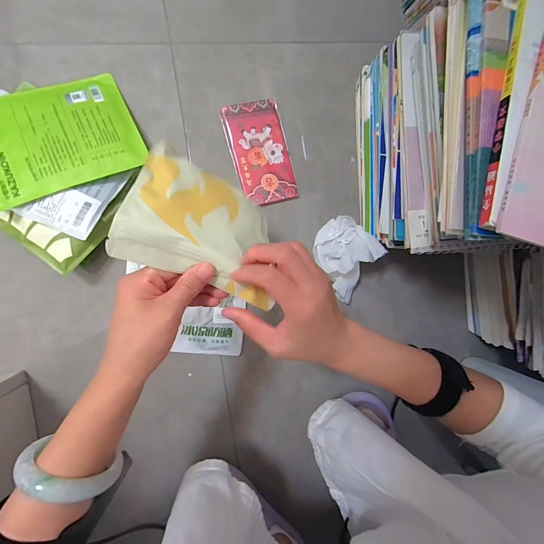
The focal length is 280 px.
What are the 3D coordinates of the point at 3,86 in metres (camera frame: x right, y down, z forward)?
(-0.386, -0.268, 0.431)

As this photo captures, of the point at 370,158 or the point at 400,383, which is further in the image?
the point at 370,158

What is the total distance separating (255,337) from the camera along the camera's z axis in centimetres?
25.4

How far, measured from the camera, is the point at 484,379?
11.28 inches

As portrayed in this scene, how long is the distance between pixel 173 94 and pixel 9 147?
23.9 cm

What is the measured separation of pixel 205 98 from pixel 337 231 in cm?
31.3

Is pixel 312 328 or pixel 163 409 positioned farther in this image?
pixel 163 409

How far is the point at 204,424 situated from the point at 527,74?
61.2 centimetres

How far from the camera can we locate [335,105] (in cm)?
50.2

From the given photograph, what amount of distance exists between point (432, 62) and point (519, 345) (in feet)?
1.488

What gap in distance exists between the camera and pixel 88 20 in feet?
1.502

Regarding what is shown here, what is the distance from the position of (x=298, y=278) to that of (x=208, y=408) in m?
0.364

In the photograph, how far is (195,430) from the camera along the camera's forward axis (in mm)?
491

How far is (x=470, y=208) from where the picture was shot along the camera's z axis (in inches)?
10.61

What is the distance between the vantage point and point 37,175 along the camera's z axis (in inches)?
15.71

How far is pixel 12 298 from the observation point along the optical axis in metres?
0.449

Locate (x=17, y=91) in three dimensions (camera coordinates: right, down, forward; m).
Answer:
(-0.367, -0.263, 0.432)

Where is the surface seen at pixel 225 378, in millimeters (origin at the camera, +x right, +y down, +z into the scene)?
(-78, 181, 491)

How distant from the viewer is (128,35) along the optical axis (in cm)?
46.3

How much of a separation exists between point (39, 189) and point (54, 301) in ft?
0.552

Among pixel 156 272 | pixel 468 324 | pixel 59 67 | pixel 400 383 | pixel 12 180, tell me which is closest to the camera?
pixel 156 272

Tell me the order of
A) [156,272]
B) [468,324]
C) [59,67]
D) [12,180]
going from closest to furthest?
[156,272] → [12,180] → [59,67] → [468,324]

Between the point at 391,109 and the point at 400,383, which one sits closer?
the point at 400,383
